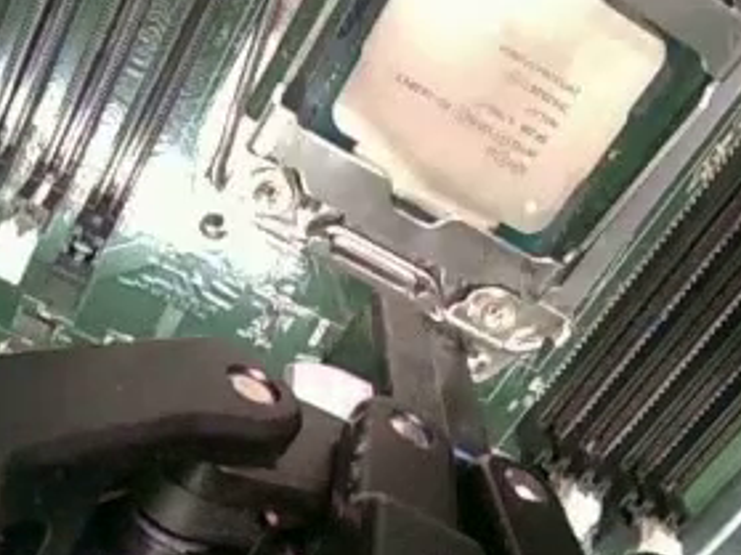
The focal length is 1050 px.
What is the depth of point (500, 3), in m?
0.163
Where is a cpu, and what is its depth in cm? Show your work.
Location: (503, 75)
Endpoints: (386, 7), (607, 148)
Size in pixels = sqrt((607 - 386)^2 + (148 - 7)^2) = 262 px
Physical size ≈ 4.3 cm
Depth = focal length * physical size / size in pixels = 1050 * 4.3 / 262 = 17.2 cm
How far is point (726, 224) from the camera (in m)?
0.188
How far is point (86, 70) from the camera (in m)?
0.174
